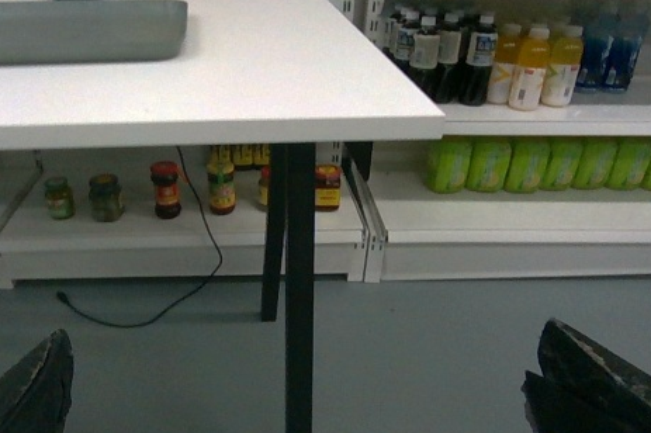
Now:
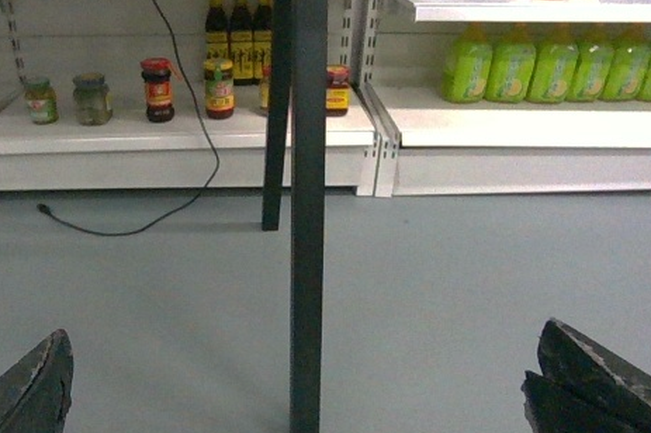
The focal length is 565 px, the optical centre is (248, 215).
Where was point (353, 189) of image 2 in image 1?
[344, 275]
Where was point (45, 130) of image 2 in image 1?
[63, 225]
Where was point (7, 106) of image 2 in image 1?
[27, 195]
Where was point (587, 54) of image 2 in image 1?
[558, 150]
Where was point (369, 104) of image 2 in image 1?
[359, 193]
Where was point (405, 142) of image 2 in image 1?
[391, 239]
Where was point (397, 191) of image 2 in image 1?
[384, 277]
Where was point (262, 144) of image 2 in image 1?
[261, 241]
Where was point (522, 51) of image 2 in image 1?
[498, 148]
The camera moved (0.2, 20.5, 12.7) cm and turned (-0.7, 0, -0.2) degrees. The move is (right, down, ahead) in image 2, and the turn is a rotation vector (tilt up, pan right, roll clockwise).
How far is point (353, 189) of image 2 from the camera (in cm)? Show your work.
Match in image 1: (344, 275)
Lens distortion: small
Without the rotation = (344, 275) rotated by (0.7, 0, 0.2) degrees = (344, 268)
Disparity in y = 268 - 189 = 79 px
Pixels from centre = 268 - 215 = 53 px
Depth = (focal length * move down - pixels from centre * move ahead) / disparity = (565 * 20.5 - 53 * 12.7) / 79 = (11582.5 - 673.1) / 79 = 10909.4 / 79 = 138.1 cm
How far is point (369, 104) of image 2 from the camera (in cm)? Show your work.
Match in image 1: (359, 193)
Lens distortion: small
Without the rotation = (359, 193) rotated by (0.7, 0, 0.2) degrees = (359, 186)
Disparity in y = 186 - 104 = 82 px
Pixels from centre = 186 - 215 = -29 px
Depth = (focal length * move down - pixels from centre * move ahead) / disparity = (565 * 20.5 - (-29) * 12.7) / 82 = (11582.5 - (-368.3)) / 82 = 11950.8 / 82 = 145.7 cm
